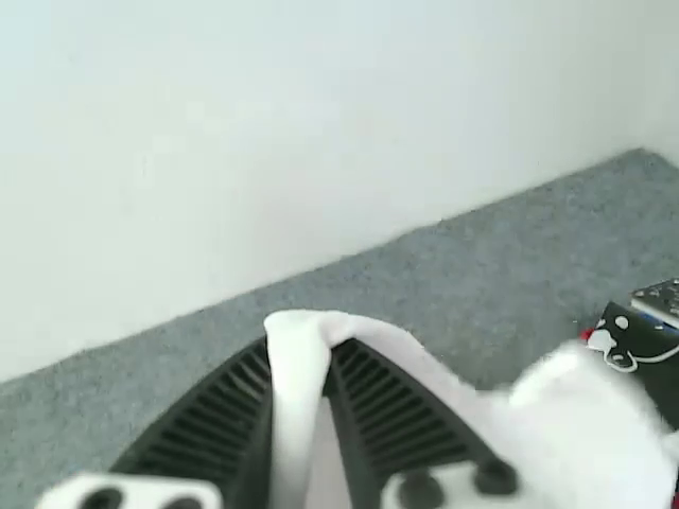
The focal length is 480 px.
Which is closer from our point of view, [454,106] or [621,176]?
[454,106]

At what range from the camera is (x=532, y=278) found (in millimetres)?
558

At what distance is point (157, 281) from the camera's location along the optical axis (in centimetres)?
51.4

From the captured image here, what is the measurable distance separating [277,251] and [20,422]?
12.06 inches

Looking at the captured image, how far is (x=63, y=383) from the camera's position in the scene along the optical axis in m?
0.499

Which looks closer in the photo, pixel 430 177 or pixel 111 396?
pixel 111 396

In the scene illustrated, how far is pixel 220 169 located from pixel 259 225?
0.083 m

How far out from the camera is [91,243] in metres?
0.458

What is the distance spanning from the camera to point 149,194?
45.3cm

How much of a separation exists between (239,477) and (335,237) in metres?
0.503

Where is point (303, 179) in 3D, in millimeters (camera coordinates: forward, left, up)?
(515, 37, 82)

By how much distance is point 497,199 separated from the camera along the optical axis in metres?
0.665

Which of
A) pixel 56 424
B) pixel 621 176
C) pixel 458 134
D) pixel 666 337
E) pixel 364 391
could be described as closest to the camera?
pixel 364 391

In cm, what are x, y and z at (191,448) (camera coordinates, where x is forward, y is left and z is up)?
(8.6, 2.6, -3.5)

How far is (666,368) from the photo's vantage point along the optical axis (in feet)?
1.293

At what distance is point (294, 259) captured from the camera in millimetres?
576

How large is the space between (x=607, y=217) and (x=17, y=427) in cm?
71.1

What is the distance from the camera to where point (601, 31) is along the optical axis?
1.839 feet

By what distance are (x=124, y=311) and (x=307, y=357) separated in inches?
18.18

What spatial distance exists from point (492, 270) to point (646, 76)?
35.2 centimetres

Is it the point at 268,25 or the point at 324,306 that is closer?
the point at 268,25

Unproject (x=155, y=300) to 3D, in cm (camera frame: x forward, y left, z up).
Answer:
(52.8, 20.1, -5.0)

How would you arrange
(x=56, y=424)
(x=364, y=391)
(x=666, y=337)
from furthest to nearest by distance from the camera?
(x=56, y=424)
(x=666, y=337)
(x=364, y=391)
